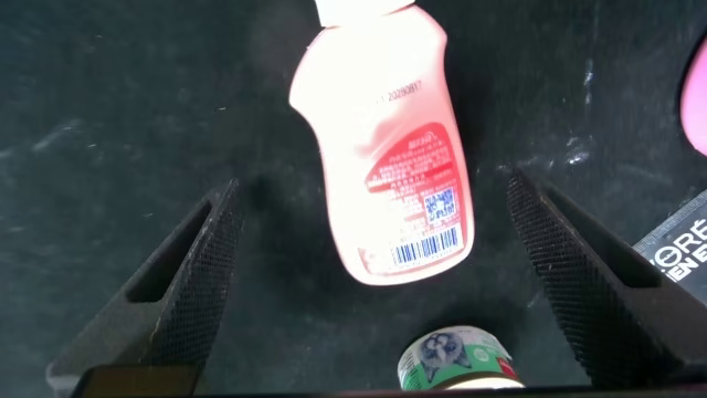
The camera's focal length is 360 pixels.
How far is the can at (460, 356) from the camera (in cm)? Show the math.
Physical size ≈ 5.9 cm
Edge pixels: (399, 358), (509, 356)
Size in pixels = sqrt((509 - 399)^2 + (358 - 356)^2) = 110 px
Distance = focal length * physical size / size in pixels = 360 * 5.9 / 110 = 19.3 cm
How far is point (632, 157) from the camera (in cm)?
15.8
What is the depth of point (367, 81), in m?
0.103
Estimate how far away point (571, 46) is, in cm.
13.1
